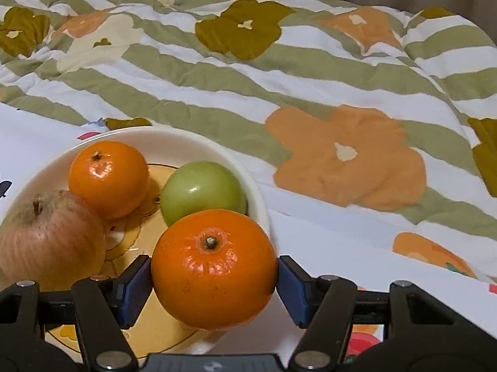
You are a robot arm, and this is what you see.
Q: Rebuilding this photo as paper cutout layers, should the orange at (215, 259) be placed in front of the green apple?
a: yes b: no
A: a
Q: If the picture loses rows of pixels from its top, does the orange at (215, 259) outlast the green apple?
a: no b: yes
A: b
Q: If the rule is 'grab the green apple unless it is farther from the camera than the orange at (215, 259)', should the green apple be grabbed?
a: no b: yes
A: a
